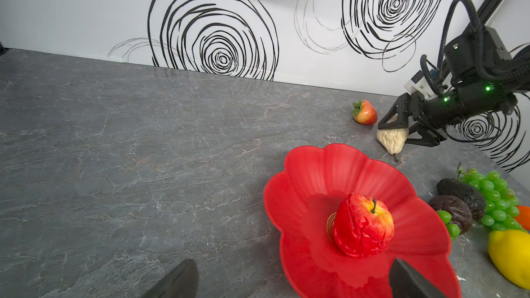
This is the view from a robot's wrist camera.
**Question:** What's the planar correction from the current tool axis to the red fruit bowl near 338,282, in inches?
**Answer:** right by 2 inches; down by 6 inches

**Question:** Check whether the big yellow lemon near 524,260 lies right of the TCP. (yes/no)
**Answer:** yes

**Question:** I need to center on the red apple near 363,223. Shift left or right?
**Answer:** right

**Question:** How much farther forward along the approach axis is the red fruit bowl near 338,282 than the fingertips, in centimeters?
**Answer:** approximately 9 centimeters

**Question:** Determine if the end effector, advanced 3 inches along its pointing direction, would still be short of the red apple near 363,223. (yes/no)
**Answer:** yes

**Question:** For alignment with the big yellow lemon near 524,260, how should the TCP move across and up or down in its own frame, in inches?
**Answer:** right by 13 inches; down by 7 inches

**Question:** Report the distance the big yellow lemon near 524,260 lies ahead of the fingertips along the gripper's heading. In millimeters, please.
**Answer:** approximately 134 millimeters

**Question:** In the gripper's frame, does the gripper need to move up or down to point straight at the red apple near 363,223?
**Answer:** down

